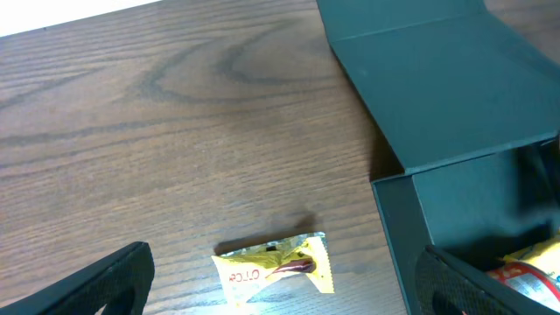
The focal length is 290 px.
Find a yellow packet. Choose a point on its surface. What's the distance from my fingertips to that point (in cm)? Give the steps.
Where the fingertips would meet: at (278, 258), depth ≈ 9.5 cm
Yellow packet: at (254, 266), depth ≈ 25.2 cm
Forward = object depth - fingertip depth = 25.2 - 9.5 = 15.7 cm
Right of the fingertips ≈ -2.3 cm
Down from the fingertips ≈ 6.3 cm
Distance = sqrt(forward^2 + right^2 + down^2) = sqrt(15.7^2 + (-2.3)^2 + 6.3^2) = 17.1 cm
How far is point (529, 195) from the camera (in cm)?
31.0
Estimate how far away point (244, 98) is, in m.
0.313
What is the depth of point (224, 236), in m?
0.289
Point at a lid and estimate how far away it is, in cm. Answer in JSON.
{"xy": [458, 83], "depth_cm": 27.2}
